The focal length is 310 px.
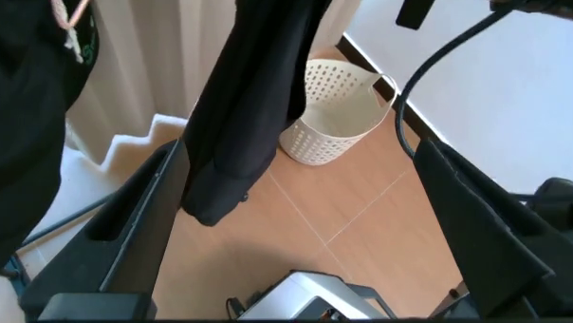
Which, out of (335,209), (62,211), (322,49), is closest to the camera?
(62,211)

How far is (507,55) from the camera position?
3.823 ft

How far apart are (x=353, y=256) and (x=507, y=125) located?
0.842 meters

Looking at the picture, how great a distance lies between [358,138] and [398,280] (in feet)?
2.047

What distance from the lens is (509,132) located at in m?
1.304

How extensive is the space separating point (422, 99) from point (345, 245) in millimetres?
807

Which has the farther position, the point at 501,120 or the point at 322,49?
the point at 322,49

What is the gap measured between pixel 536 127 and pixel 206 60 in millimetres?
1301

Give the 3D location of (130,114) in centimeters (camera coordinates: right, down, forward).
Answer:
(-55.8, -16.8, 109.1)

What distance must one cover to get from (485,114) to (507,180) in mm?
344

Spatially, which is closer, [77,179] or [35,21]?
[35,21]

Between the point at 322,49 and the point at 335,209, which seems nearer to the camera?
the point at 335,209

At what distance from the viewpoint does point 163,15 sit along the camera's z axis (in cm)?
83.1

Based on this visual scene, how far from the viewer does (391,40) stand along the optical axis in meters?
1.479

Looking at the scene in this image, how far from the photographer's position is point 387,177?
150.2 centimetres

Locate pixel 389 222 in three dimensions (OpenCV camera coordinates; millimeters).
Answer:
(460, 275, 1398)

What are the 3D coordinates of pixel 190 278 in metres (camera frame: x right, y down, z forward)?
(-0.342, 0.415, 1.089)

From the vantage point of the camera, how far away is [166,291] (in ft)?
3.467

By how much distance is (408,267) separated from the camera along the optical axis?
1327mm

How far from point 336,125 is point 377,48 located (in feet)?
1.535

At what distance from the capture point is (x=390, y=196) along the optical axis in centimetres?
146.1

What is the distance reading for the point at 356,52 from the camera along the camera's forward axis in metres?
1.667

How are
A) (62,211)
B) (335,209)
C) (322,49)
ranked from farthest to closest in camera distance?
(322,49) → (335,209) → (62,211)
